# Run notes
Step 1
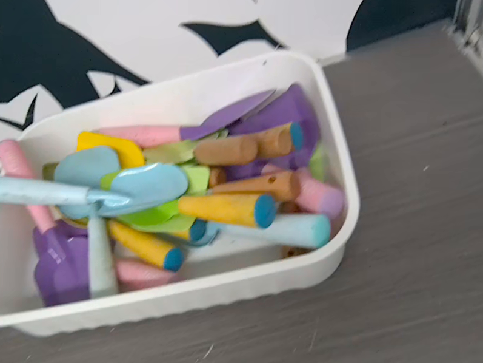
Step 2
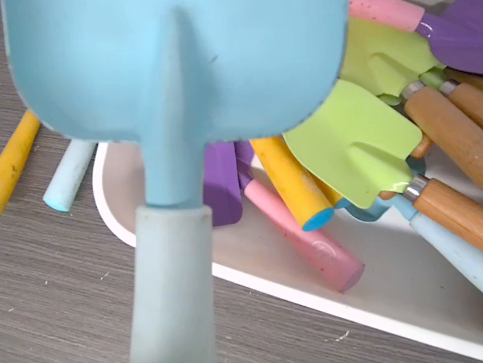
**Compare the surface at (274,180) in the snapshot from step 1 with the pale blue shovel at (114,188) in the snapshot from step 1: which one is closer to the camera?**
The surface at (274,180) in the snapshot from step 1.

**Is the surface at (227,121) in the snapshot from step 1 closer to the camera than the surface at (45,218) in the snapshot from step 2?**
No.

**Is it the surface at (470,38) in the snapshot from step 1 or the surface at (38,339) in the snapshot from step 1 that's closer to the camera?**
The surface at (38,339) in the snapshot from step 1.

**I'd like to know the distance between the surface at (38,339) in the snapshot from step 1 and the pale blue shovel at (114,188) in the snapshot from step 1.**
6.4 inches.

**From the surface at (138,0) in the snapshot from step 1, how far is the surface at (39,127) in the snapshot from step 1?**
6.9 inches.

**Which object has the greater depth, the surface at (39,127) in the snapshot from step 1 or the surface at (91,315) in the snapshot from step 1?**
The surface at (39,127) in the snapshot from step 1.

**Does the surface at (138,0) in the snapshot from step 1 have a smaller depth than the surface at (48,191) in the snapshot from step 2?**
No.

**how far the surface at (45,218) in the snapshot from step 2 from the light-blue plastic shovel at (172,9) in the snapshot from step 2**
12.7 inches.

